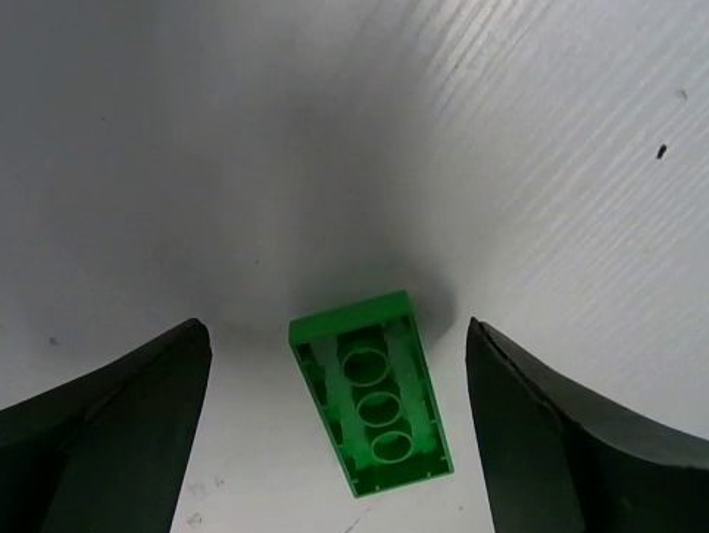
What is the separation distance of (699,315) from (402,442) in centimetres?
9.5

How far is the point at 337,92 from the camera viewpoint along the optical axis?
125mm

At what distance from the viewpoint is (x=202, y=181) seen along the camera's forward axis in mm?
133

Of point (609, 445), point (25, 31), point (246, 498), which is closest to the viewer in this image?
point (609, 445)

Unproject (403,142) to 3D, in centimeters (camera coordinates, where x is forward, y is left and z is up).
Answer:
(13.2, -1.1, 2.8)

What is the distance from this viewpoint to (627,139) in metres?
0.137

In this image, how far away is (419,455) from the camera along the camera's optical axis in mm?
174

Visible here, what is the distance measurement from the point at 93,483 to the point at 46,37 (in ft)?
0.283

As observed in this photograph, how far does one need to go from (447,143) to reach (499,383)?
5.6 cm

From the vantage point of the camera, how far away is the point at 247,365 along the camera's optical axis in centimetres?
16.1

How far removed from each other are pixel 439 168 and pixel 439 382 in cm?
6.7

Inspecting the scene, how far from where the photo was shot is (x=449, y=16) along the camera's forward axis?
0.119 meters

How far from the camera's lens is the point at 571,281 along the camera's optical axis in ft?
0.514

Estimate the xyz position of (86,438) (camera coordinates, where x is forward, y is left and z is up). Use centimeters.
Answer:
(8.3, 3.9, -2.5)

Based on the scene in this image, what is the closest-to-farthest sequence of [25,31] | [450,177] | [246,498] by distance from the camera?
[25,31] → [450,177] → [246,498]

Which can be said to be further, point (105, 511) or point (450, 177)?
point (450, 177)

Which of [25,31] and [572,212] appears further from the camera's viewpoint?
[572,212]

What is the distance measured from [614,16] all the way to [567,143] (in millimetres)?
28

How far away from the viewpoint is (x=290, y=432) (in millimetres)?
176

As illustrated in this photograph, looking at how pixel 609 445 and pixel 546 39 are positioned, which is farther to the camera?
pixel 546 39

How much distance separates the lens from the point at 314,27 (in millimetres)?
118

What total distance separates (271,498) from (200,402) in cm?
6.6

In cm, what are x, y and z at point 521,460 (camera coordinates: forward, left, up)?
(9.9, -2.9, -3.3)
